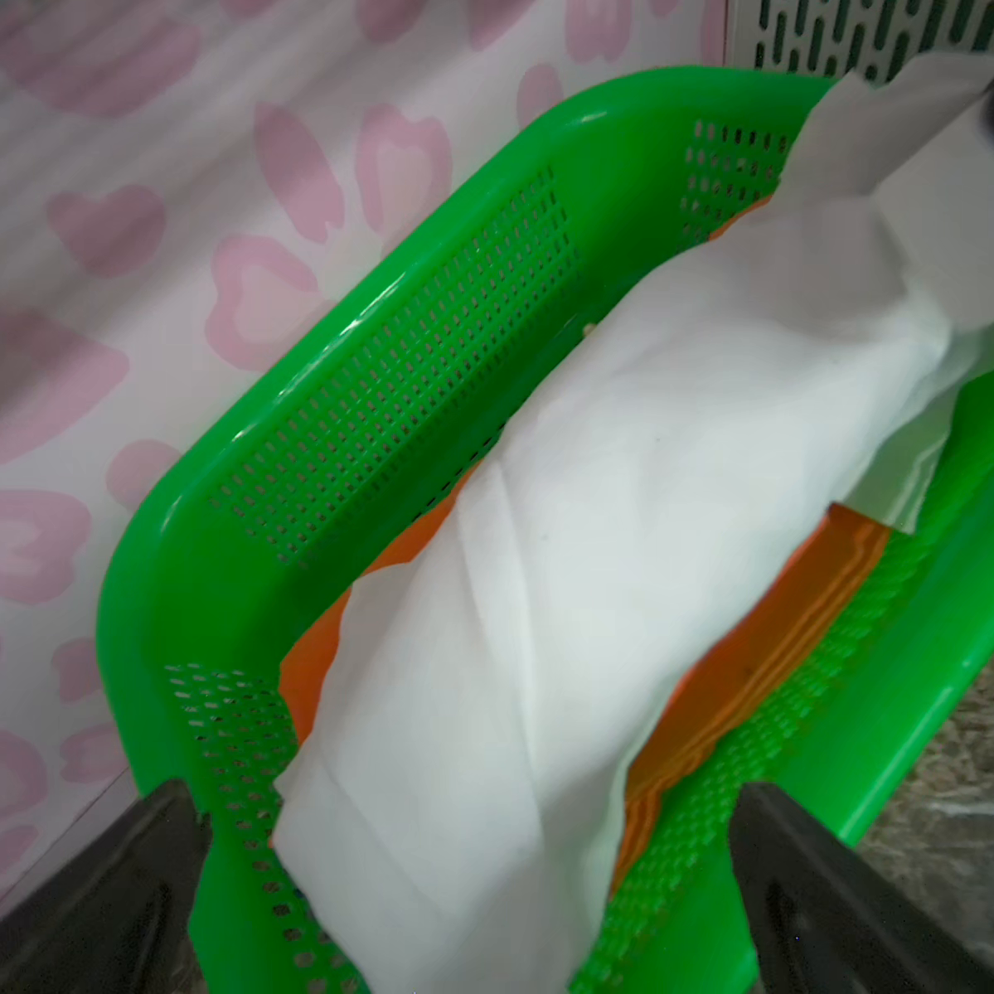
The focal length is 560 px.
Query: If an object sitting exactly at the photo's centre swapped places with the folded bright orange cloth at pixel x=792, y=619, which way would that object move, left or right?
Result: right
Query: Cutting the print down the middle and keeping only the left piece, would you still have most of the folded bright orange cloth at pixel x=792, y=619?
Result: no
